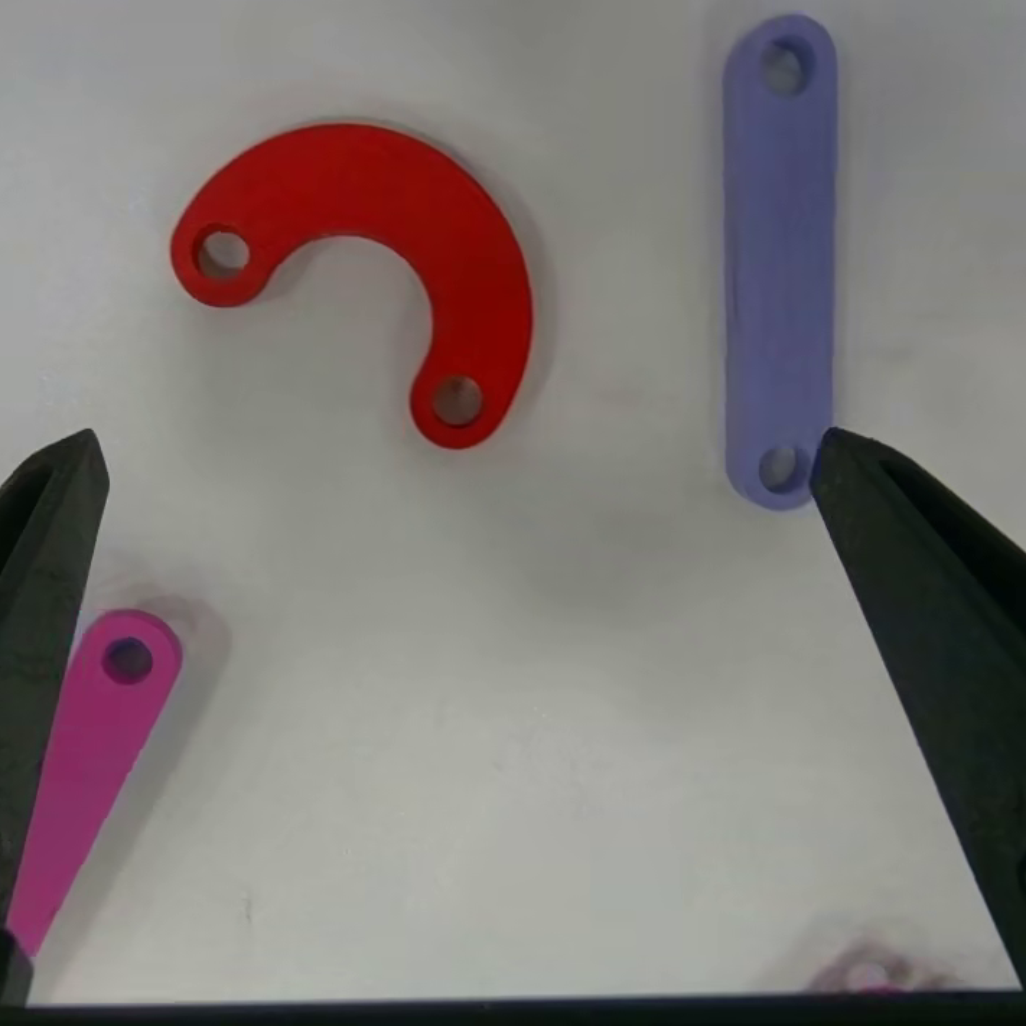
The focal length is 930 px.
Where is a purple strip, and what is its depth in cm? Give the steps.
Pixel: (779, 261)
Edge pixels: (725, 262), (834, 262)
Size in the image = 834 − 725 = 109 px
Real size ≈ 2.0 cm
Distance from the camera = focal length × real size / size in the image = 930 × 2.0 / 109 = 17.1 cm
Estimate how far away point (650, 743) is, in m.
0.20
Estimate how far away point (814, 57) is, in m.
0.16
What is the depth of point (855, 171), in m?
0.17
